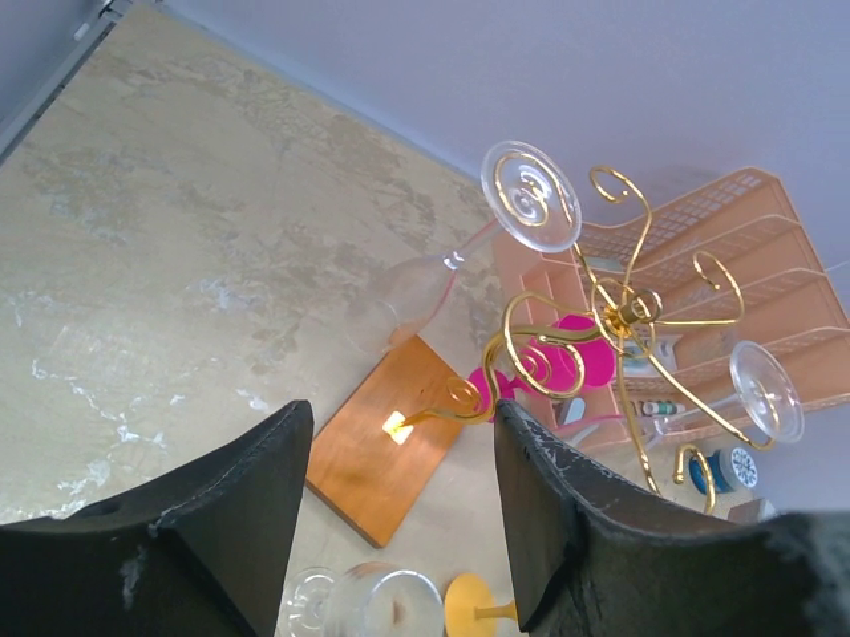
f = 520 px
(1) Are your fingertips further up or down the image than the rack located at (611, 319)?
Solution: down
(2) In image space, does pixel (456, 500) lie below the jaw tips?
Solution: yes
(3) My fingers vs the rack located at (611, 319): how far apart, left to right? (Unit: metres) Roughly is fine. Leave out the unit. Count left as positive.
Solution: -0.12
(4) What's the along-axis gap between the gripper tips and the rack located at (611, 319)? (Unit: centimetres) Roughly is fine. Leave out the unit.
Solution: 14
